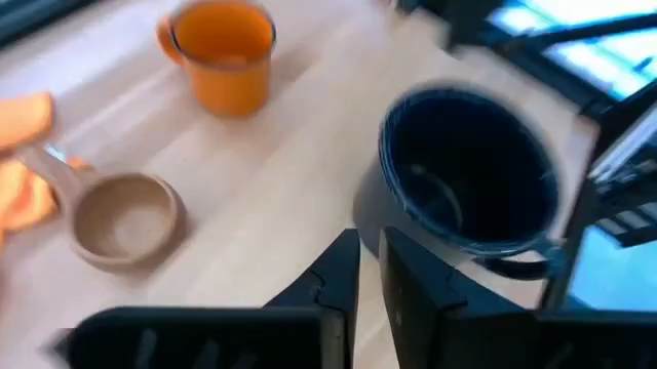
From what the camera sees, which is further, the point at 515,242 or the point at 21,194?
the point at 21,194

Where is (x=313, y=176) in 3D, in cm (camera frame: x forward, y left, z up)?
(25.6, 1.4, 0.8)

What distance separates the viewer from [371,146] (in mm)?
279

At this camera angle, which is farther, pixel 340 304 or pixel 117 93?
pixel 117 93

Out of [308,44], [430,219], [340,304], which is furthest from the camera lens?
[308,44]

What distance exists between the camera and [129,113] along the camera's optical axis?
16.29 inches

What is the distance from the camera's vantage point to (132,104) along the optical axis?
42.0 centimetres

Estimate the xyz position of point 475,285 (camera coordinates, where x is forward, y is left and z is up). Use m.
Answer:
(0.068, -0.030, -0.020)

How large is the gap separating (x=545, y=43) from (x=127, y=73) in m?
0.592

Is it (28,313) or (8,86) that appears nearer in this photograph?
(28,313)

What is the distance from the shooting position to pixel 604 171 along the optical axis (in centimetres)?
50.8

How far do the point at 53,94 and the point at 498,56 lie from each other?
688mm

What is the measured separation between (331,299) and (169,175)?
380 mm

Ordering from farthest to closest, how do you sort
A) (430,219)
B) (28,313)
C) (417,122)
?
(28,313)
(417,122)
(430,219)

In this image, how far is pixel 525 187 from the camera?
0.200 meters

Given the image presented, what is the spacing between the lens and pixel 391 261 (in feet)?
0.299

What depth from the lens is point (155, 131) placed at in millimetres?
410

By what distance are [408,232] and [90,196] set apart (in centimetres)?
29.2

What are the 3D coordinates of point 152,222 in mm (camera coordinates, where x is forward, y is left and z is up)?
(342, 186, -37)

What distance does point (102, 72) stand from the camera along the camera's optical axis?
0.431 m

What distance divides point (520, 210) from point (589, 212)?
358 mm

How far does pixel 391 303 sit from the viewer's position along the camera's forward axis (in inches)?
3.70

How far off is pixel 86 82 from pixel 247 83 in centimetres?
22.4
